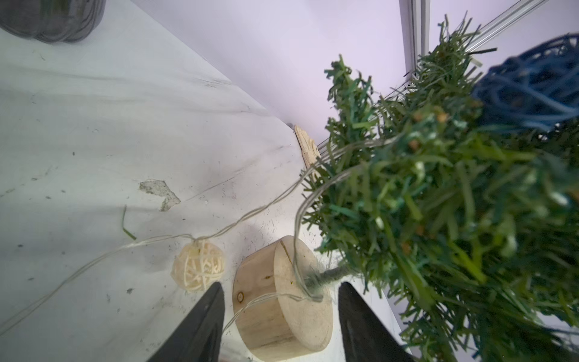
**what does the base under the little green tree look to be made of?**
It looks like light-coloured wood.

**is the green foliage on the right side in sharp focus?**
no, it's soft and blurry

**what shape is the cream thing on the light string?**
round, like a ball

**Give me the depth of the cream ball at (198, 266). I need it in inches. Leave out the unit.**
4.8

